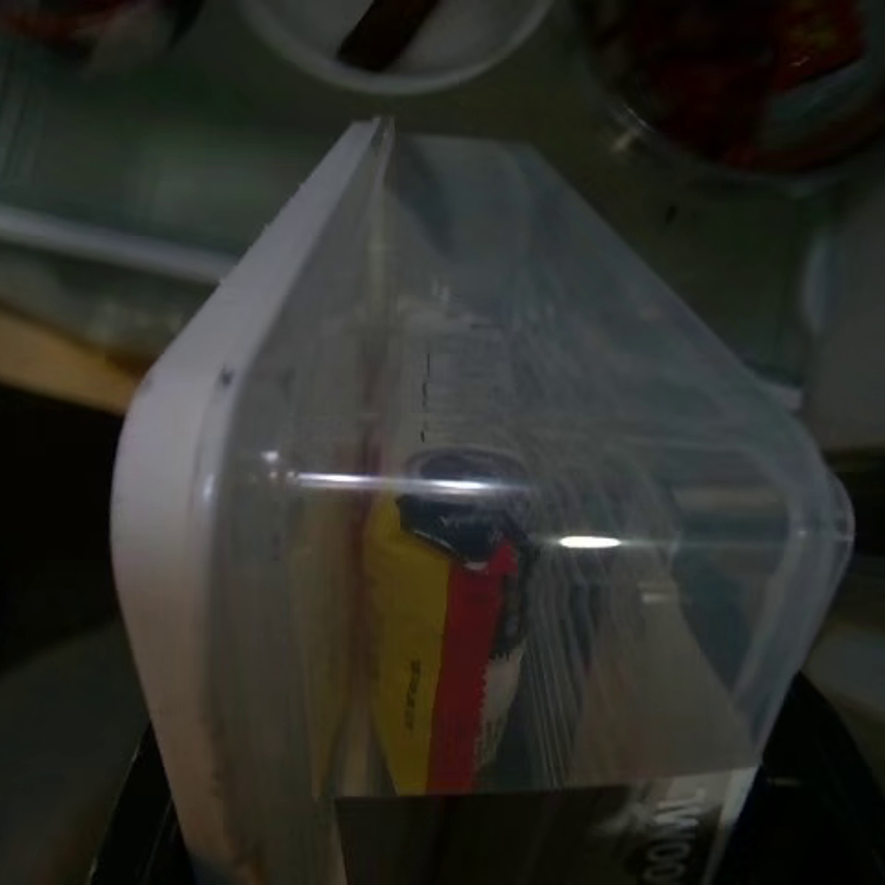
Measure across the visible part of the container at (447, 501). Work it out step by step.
Actual span: about 6.0 cm
Edge pixels: (115, 503), (845, 500)
Apparent span = sqrt((845 - 115)^2 + (503 - 500)^2) = 730 px
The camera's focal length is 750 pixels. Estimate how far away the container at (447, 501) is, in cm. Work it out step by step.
Distance = focal length * actual span / apparent span = 750 * 6.0 / 730 = 6.2 cm
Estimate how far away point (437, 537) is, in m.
0.06
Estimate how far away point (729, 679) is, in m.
0.07
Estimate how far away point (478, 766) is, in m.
0.07
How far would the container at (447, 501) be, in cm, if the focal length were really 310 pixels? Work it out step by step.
Distance = focal length * actual span / apparent span = 310 * 6.0 / 730 = 2.5 cm
